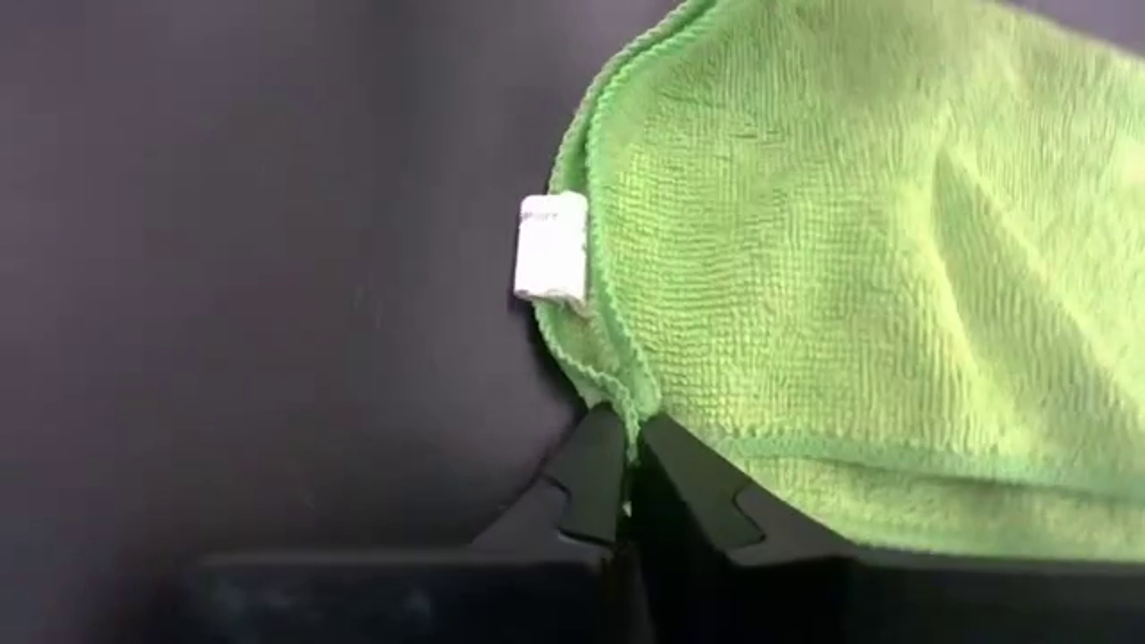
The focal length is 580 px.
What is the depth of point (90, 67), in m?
0.120
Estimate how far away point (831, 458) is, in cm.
11.1
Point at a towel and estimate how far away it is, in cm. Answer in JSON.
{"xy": [852, 163], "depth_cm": 13.2}
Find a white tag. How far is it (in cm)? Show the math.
Position in the image: (550, 276)
Edges: (518, 251), (586, 252)
Size in the image = sqrt((586 - 518)^2 + (252 - 251)^2) = 68 px
Real size: about 1.3 cm
Distance = focal length * real size / size in the image = 580 * 1.3 / 68 = 11.1 cm
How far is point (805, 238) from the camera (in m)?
0.123
